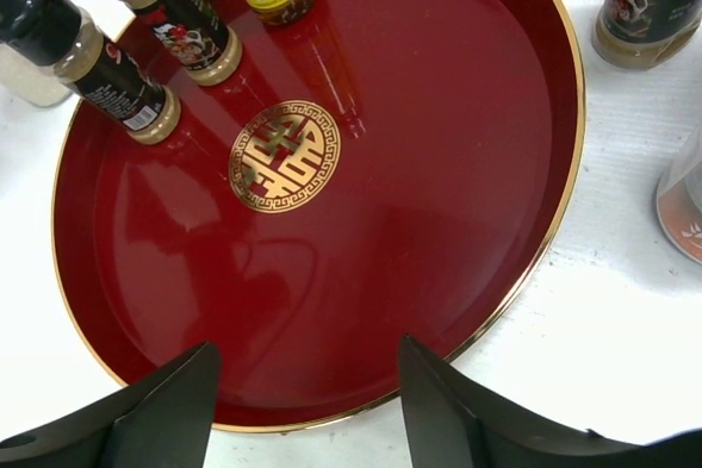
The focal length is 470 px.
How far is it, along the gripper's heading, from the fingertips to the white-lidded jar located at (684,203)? Along the gripper's pointing direction, the white-lidded jar located at (684,203) lies ahead of the fingertips by 0.050m.
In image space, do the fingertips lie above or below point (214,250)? In the picture, the fingertips are below point (214,250).
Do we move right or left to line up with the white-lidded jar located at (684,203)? The white-lidded jar located at (684,203) is positioned to the gripper's right.
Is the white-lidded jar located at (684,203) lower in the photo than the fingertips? No.
